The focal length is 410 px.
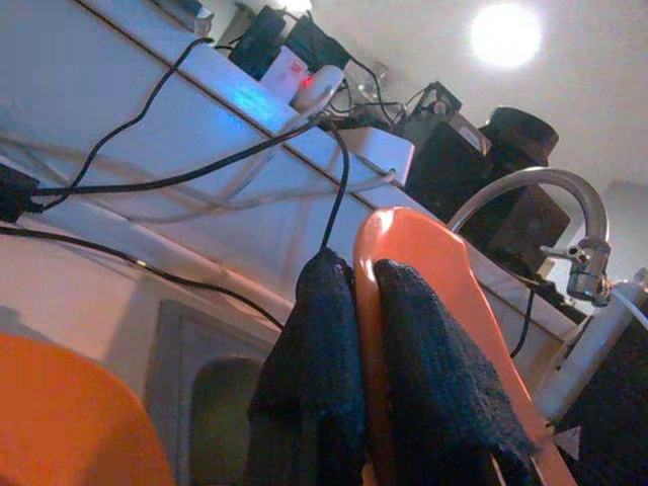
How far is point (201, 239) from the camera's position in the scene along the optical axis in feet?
1.574

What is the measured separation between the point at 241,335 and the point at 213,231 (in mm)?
128

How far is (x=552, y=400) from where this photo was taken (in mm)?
633

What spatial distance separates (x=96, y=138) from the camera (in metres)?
0.403

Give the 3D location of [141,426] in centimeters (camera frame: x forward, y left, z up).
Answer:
(22.1, 10.2, -9.8)

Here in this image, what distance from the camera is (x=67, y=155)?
0.400 m

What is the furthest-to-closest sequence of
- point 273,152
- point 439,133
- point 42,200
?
point 439,133
point 273,152
point 42,200

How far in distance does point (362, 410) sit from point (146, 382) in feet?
0.887

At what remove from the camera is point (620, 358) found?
57.8cm

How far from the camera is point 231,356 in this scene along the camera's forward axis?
15.69 inches

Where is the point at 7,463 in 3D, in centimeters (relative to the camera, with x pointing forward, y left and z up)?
(17.1, 13.4, -9.1)

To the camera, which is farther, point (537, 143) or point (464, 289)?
point (537, 143)

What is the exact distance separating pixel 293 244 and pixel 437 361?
1.513 feet

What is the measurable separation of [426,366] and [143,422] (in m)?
0.213

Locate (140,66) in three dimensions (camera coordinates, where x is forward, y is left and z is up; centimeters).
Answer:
(39.8, 18.5, 17.6)

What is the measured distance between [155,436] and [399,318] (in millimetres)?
206

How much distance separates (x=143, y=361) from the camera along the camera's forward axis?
30.5 cm

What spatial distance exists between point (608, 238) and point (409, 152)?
0.224 m

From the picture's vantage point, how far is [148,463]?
20.7 cm

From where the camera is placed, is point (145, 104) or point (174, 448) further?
point (145, 104)

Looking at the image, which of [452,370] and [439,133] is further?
[439,133]

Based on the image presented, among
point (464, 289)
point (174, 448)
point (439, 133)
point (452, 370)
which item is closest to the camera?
point (452, 370)

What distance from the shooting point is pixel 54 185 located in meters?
0.403
